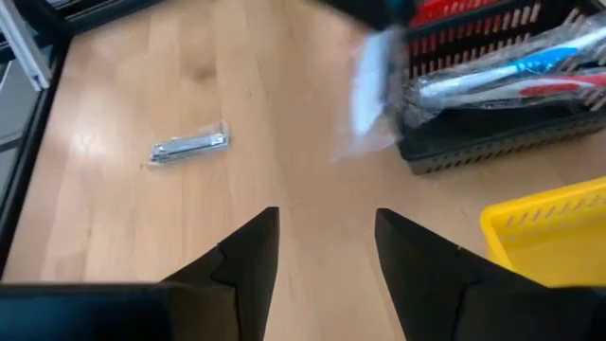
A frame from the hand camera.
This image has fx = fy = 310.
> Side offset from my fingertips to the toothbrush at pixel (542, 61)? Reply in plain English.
Something like 14.6 cm to the right.
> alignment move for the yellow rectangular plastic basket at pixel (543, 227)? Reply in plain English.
Shift 13.1 cm to the right and 3.9 cm down.
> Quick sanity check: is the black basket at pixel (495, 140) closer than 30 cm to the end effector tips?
yes
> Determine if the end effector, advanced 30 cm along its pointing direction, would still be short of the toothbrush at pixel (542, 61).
no
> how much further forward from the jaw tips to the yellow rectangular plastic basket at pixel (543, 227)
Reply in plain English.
Approximately 5.9 cm.
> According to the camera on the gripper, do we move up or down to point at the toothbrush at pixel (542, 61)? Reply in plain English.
That's a move up.
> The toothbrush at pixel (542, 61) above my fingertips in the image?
Yes.
